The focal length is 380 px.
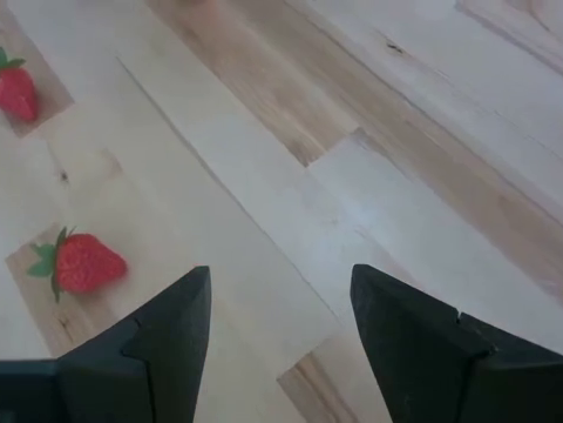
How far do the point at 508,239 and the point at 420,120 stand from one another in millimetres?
83

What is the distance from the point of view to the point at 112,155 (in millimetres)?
240

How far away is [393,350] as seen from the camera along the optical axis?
84mm

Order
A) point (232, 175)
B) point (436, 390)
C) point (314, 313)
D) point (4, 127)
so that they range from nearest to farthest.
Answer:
1. point (436, 390)
2. point (314, 313)
3. point (232, 175)
4. point (4, 127)

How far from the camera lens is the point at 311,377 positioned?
0.618 ft

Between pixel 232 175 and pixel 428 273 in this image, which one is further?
pixel 232 175

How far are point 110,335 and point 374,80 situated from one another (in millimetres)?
232

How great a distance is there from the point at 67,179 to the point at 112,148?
0.113 feet

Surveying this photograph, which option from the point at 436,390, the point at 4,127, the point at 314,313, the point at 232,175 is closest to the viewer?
the point at 436,390

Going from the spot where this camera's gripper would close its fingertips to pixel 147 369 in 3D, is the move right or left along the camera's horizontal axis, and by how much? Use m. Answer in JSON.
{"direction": "left", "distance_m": 0.021}

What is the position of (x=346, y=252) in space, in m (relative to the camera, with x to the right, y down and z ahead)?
(0.035, 0.022, 0.211)

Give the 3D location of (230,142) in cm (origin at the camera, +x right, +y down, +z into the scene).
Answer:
(-3.3, -4.3, 23.9)

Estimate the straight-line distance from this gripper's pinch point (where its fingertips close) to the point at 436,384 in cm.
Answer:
5.0

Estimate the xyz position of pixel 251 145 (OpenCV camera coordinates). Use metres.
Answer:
(-0.019, -0.041, 0.237)

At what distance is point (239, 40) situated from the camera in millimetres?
269

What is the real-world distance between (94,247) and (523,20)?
0.302 metres

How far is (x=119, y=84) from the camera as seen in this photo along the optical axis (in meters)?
0.261

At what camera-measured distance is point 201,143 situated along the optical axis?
23.9cm

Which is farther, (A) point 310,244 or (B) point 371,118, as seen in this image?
(B) point 371,118

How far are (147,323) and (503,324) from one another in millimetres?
186

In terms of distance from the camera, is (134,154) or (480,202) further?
(134,154)

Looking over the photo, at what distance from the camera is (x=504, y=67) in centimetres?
25.0

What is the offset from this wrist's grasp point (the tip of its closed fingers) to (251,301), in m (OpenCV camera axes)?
(-0.017, 0.029, 0.093)

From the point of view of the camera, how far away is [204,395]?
187 mm

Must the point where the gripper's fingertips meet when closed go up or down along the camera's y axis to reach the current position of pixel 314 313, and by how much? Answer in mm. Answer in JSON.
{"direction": "down", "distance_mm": 33}

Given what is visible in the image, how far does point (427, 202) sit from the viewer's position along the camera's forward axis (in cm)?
21.9
